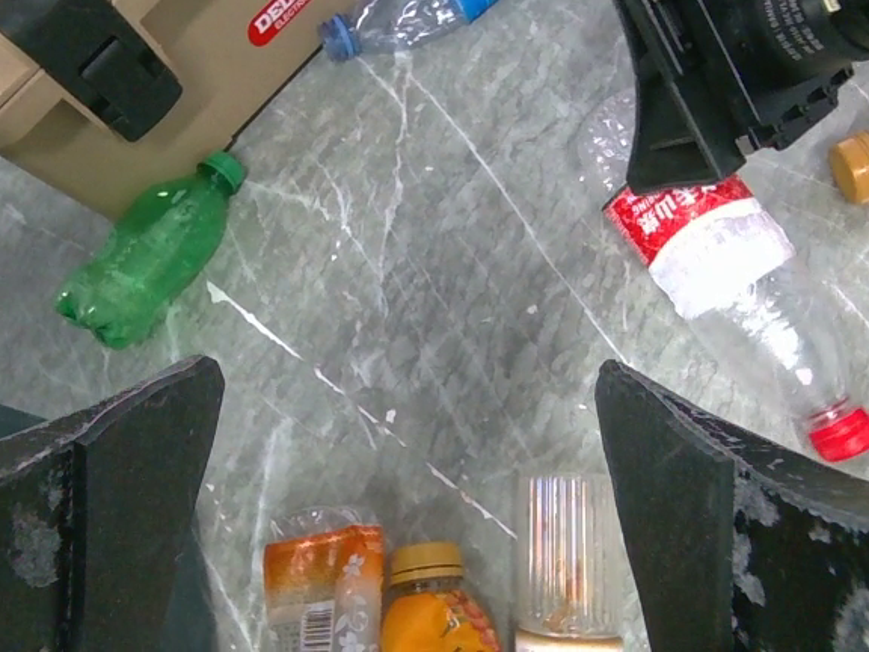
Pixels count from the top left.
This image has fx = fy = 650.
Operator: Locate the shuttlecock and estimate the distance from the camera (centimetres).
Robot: This photo doesn't show any shuttlecock.
